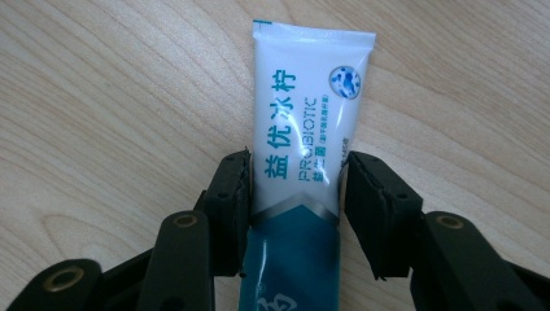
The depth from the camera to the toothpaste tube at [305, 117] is 0.085 meters.
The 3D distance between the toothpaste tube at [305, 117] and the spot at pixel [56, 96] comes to 0.103 meters.
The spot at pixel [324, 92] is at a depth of 0.085 meters.
